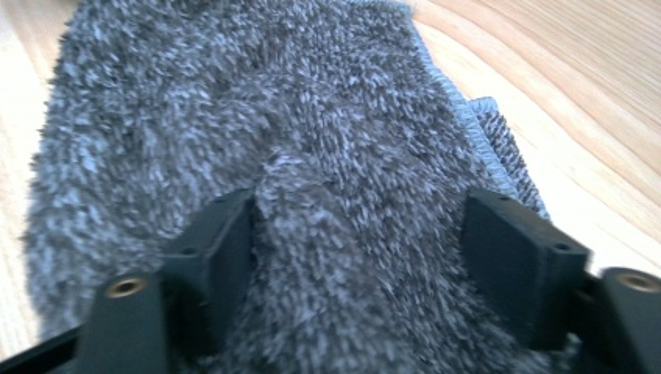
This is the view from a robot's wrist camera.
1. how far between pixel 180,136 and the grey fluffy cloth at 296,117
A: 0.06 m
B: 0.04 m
B
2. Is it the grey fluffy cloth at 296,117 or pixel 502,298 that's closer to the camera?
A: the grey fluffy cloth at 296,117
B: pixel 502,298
B
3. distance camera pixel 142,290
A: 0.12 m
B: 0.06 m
B
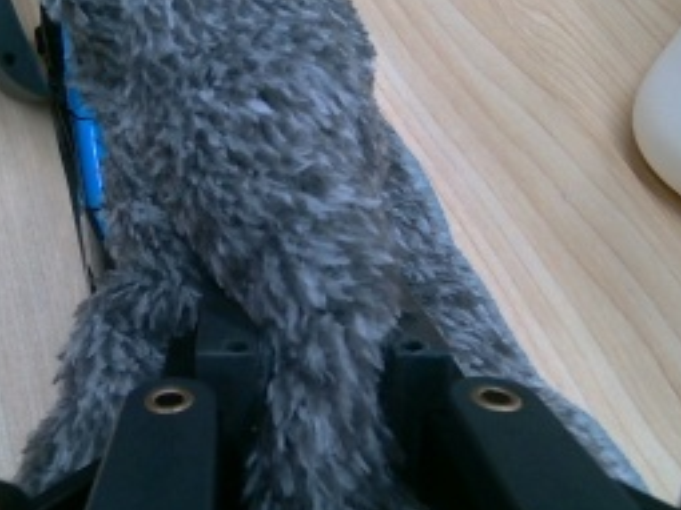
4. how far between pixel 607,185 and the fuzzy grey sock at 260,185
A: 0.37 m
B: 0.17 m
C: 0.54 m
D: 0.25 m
B
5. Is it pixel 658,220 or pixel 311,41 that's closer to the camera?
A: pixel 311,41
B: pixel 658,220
A
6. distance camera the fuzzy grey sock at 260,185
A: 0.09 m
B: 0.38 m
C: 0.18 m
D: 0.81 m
A
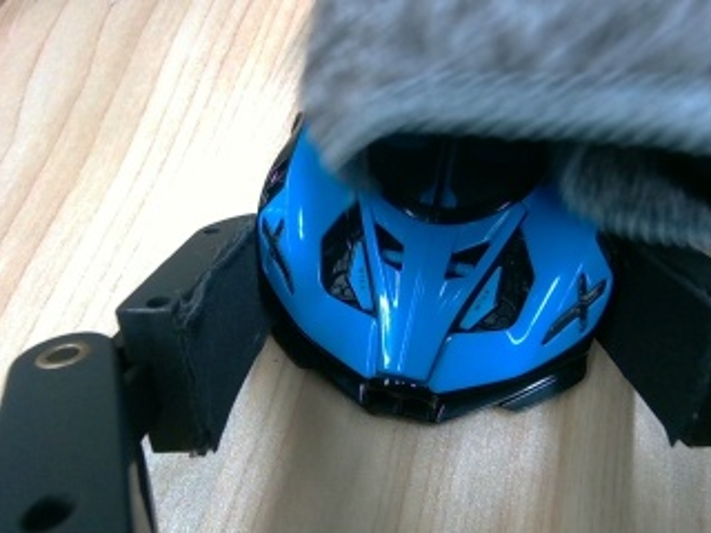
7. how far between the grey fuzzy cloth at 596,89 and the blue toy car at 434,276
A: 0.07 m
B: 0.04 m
B
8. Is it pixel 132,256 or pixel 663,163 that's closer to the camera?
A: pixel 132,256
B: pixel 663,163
B
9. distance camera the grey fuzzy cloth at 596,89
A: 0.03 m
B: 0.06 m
B
